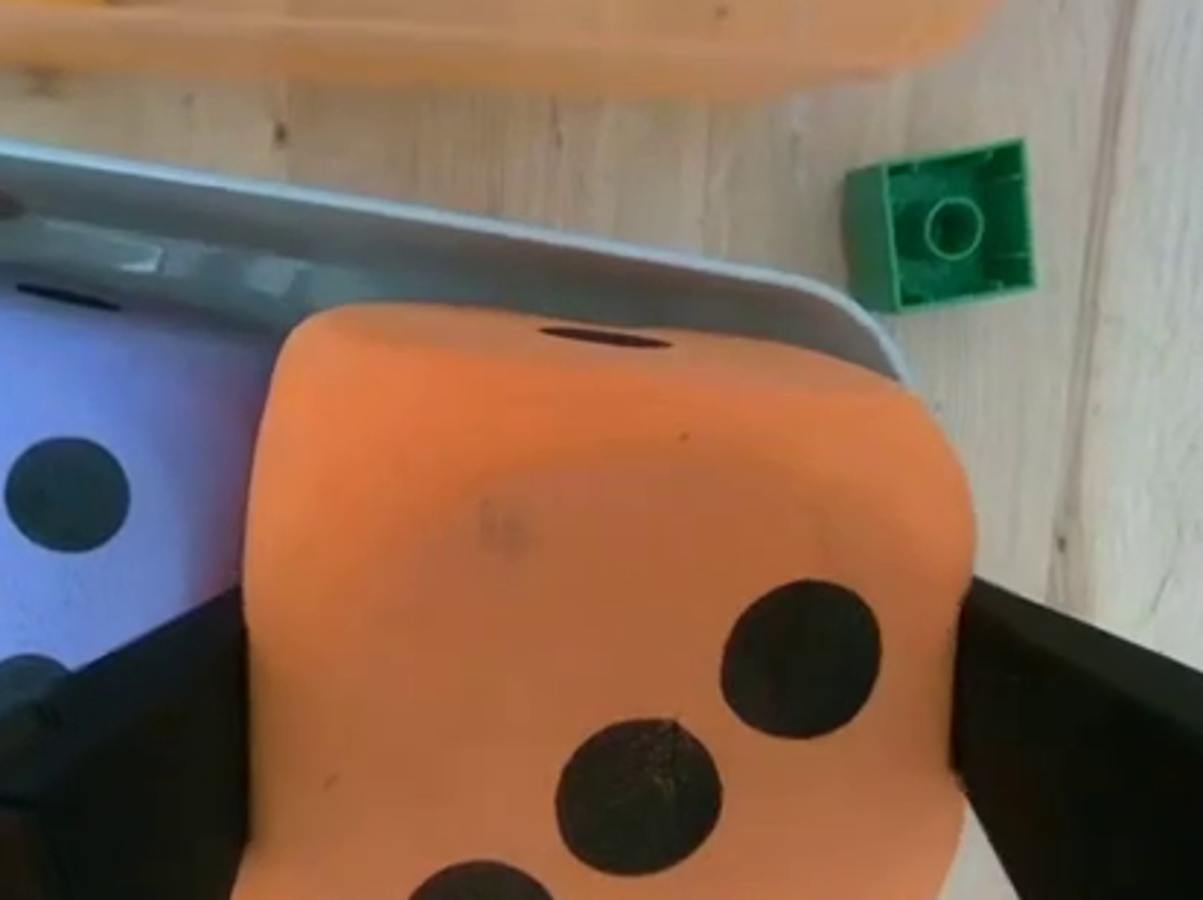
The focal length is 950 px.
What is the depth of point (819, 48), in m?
0.206
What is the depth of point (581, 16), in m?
0.201
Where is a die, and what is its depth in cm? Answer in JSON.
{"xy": [607, 572], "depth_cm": 8.6}
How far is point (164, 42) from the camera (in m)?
0.189
